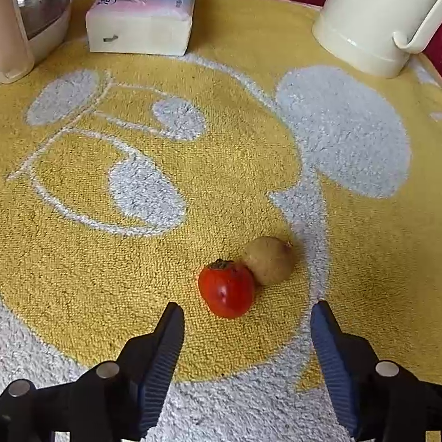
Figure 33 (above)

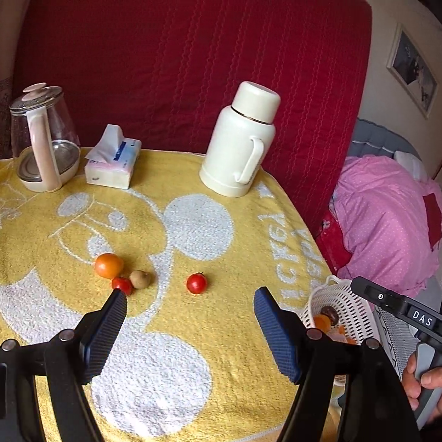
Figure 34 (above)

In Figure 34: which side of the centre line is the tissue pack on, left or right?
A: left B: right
A
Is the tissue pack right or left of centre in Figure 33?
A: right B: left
B
